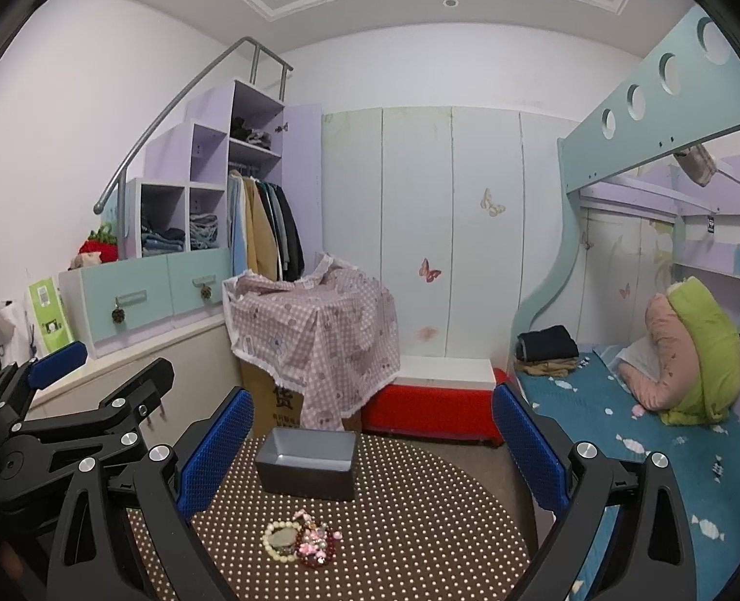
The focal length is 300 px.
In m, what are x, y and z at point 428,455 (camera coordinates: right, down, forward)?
(0.102, 0.268, 0.465)

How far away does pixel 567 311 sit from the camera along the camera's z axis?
4.682ft

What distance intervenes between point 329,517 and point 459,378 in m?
1.186

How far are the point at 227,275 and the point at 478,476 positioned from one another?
4.931 feet

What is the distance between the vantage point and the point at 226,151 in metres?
1.187

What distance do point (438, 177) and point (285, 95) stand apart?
122.3cm

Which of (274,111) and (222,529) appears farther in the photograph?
(274,111)

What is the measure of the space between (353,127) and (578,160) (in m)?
1.258

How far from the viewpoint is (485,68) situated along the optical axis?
1294mm

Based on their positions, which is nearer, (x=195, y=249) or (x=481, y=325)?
(x=195, y=249)

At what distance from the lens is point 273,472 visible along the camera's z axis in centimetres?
36.0

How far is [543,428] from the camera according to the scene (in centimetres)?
7.8

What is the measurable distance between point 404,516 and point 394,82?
198.8 cm

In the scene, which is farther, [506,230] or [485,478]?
[506,230]

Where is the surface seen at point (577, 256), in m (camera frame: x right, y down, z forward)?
(1.143, -0.249, 1.356)

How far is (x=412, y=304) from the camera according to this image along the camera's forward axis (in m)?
1.698

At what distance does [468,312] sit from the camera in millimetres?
1618

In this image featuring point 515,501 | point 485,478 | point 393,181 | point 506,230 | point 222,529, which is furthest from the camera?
point 393,181

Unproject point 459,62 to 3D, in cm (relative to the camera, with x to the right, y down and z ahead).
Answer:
(54.1, -143.9, 133.1)

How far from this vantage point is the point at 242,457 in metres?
0.448

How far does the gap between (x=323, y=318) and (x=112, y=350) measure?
77.5 cm

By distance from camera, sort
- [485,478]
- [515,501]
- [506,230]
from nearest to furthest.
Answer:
[515,501] → [485,478] → [506,230]

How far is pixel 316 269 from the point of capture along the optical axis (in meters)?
1.641
